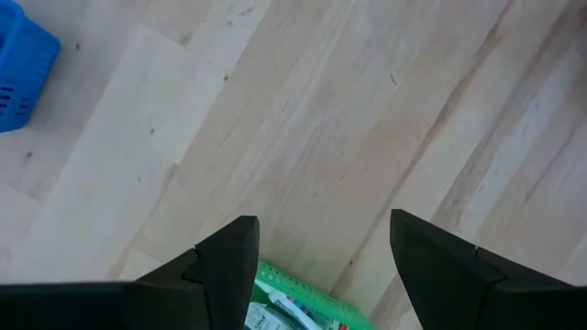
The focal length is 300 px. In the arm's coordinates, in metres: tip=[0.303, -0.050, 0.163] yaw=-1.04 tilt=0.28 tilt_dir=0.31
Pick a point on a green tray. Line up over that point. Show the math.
Green tray: at (318, 302)
Spot straight below the gripper: (296, 175)
Gap right in the picture: about 0.017 m
Gap up in the picture: about -0.105 m
Picture right, in the arm's axes = (cos(yaw), sin(yaw)) = (cos(-1.04), sin(-1.04)) = (0.506, -0.862)
Picture up, in the arm's axes = (-sin(yaw), cos(yaw)) = (0.862, 0.506)
Move = gap right * picture right + gap up * picture up = 0.017 * (0.506, -0.862) + (-0.105) * (0.862, 0.506) = (-0.082, -0.068) m
Goal = tip + move = (0.303, -0.050) + (-0.082, -0.068) = (0.221, -0.118) m
Distance to move = sqrt((-0.082)^2 + (-0.068)^2) = 0.107 m
Lined up to begin with (within 0.02 m)? 0.107 >= 0.02, so no
